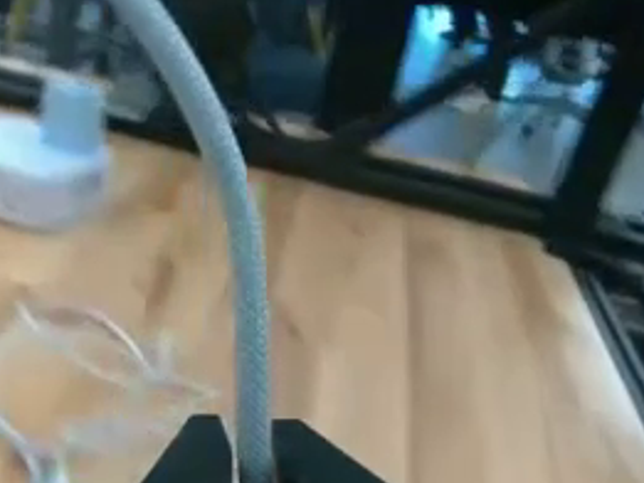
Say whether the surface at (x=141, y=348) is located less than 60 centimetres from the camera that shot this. yes
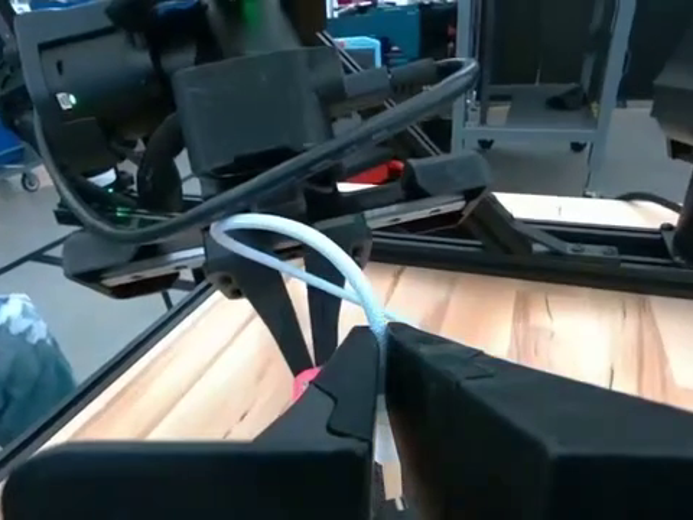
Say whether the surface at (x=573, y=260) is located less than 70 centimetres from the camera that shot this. yes
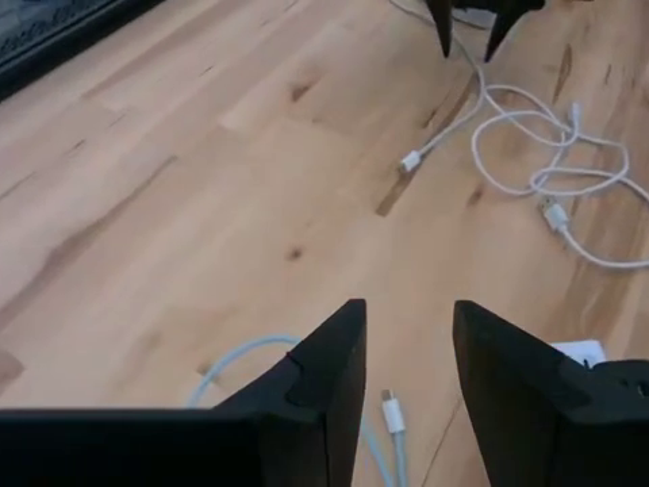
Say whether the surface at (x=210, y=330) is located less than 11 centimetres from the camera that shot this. no
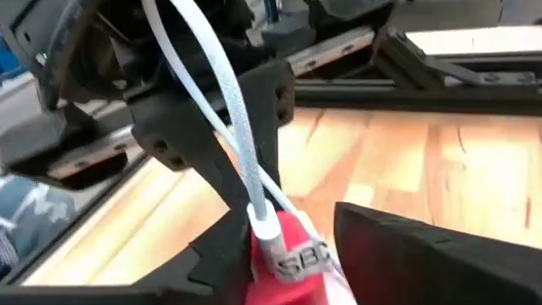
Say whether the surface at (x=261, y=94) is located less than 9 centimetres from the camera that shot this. no
